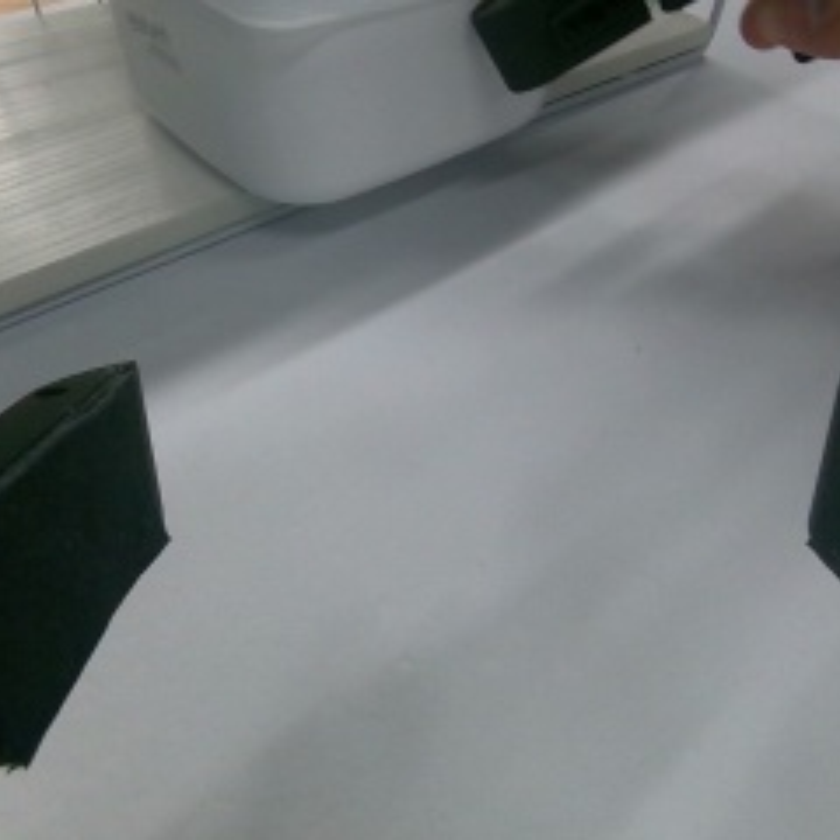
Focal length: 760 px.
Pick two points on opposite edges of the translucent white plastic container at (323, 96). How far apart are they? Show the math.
Physical size ≈ 12.7 cm
Edge pixels: (141, 101), (540, 101)
Size in the image = 540 - 141 = 399 px
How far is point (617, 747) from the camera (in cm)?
14.0
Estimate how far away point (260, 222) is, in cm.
23.7
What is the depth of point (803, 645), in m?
0.16
